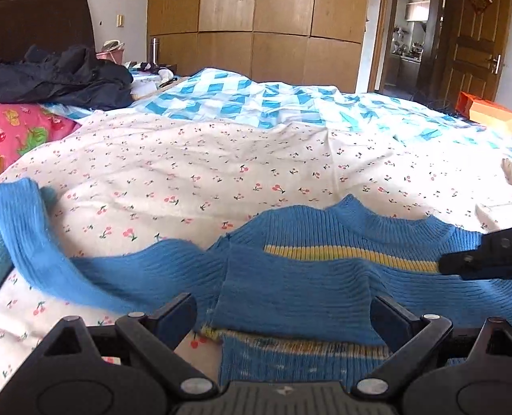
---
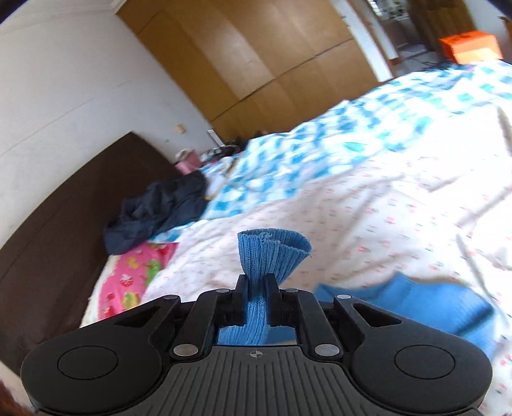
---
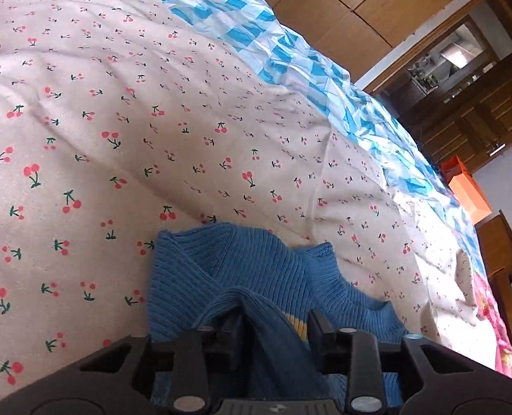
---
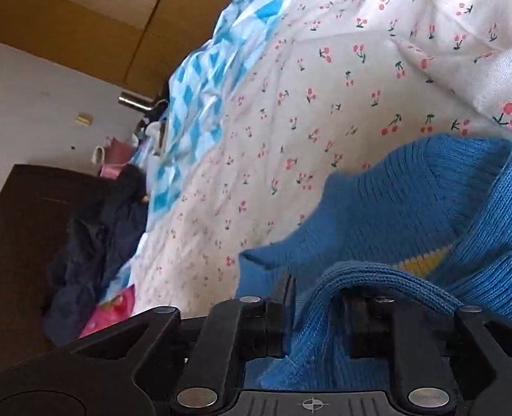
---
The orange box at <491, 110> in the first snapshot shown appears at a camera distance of ninety-two centimetres.
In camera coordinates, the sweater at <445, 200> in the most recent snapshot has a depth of nineteen centimetres.
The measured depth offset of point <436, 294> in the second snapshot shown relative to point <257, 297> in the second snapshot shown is nine centimetres.
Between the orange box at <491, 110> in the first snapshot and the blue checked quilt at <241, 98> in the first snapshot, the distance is one hundred two centimetres.
